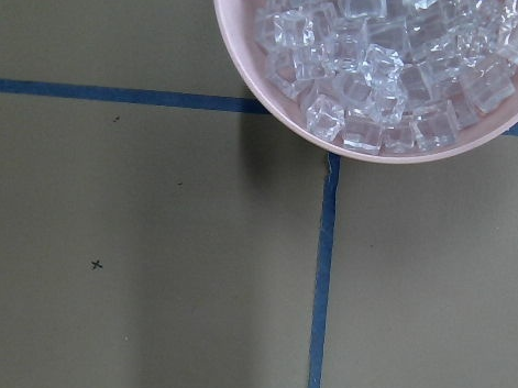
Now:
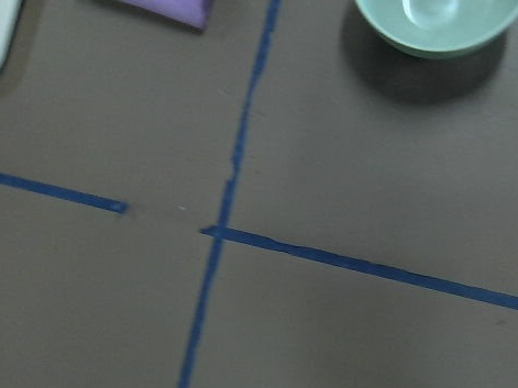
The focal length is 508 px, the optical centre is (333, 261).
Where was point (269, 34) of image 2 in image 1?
out of view
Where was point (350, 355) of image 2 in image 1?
out of view
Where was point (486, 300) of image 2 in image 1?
[95, 97]
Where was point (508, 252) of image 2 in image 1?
[110, 41]
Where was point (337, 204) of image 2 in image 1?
out of view
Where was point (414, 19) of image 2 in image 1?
out of view
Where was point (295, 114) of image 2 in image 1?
out of view
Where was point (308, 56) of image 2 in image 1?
out of view
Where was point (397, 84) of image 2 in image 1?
out of view
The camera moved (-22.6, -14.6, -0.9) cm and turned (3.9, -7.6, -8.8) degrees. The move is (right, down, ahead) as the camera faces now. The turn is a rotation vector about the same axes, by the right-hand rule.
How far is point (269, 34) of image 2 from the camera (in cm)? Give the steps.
In image 1: out of view, so can't triangulate
Depth by eye ≈ 43.7 cm
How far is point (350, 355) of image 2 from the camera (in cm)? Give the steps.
In image 1: out of view, so can't triangulate
Depth by eye ≈ 41.8 cm
